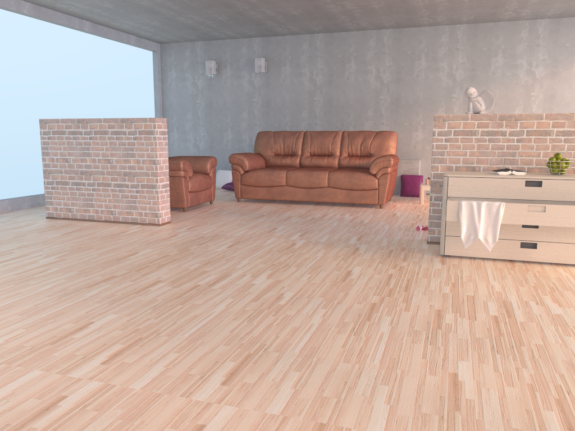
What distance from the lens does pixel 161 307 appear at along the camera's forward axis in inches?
102

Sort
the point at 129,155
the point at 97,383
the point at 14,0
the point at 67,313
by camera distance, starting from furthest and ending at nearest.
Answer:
the point at 14,0 > the point at 129,155 > the point at 67,313 > the point at 97,383

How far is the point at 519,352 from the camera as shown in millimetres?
2058

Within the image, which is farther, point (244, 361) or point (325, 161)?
point (325, 161)

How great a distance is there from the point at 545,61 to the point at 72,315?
22.6 feet

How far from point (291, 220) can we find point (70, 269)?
246 cm

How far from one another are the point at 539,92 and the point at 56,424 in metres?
7.26

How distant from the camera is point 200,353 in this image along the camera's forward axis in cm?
205

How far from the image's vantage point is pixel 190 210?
5965 mm

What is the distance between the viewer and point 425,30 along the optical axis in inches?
287

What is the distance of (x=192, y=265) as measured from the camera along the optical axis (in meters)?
3.45

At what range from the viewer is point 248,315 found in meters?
2.48

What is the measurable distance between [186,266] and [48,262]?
3.27 ft

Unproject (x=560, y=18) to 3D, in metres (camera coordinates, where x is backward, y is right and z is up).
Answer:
(-6.74, 3.69, 2.66)

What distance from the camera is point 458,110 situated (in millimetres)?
7311

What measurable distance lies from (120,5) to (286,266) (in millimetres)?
4514

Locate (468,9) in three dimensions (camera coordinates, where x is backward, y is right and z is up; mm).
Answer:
(-6305, 2286, 2606)

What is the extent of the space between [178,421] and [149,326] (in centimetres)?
84

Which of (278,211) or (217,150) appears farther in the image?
(217,150)

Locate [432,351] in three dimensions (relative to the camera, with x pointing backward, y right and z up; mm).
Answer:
(-2068, 603, -565)

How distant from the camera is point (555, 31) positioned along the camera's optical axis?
6775 millimetres

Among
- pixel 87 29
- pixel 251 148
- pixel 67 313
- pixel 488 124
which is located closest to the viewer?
pixel 67 313

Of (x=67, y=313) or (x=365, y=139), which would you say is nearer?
(x=67, y=313)
